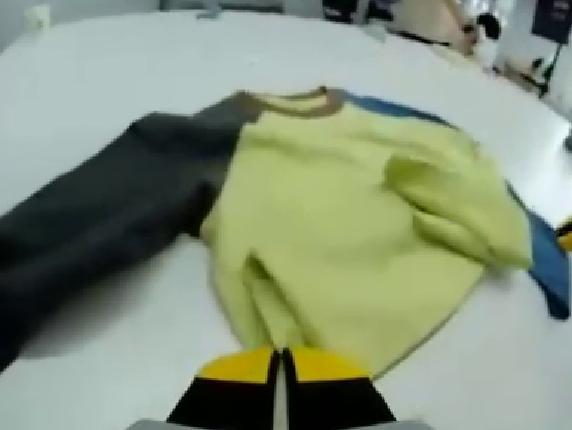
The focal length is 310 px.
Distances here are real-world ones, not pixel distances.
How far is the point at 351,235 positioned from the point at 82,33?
0.731 m

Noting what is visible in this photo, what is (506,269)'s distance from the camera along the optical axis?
0.699ft

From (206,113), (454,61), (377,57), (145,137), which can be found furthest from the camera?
(454,61)

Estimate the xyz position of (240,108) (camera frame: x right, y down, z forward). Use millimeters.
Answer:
(-45, -106, 303)

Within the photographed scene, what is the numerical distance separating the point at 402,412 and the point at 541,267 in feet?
0.699

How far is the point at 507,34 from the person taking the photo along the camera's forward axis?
3379mm

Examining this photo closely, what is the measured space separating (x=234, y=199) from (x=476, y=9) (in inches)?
172.15

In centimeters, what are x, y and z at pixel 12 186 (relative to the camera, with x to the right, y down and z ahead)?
(-21.2, -2.1, 17.6)

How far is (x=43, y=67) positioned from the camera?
1.158 feet

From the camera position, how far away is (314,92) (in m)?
0.380

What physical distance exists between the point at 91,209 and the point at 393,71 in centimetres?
62.6

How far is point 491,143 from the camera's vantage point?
1.388ft

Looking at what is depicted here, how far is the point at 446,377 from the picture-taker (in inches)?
5.55

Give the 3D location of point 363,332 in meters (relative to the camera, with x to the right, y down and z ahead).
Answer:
(0.038, 0.058, 0.144)

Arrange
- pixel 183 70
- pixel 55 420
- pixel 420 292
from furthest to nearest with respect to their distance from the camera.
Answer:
pixel 183 70 → pixel 420 292 → pixel 55 420

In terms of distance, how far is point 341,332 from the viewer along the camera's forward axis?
140 millimetres

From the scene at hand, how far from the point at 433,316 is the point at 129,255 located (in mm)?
170

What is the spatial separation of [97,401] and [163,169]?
0.155 metres

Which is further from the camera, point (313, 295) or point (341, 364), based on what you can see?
point (313, 295)

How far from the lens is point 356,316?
0.493 ft

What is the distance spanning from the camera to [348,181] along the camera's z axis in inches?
9.57

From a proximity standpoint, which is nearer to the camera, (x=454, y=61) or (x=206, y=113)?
(x=206, y=113)

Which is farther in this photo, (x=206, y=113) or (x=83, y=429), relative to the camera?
(x=206, y=113)
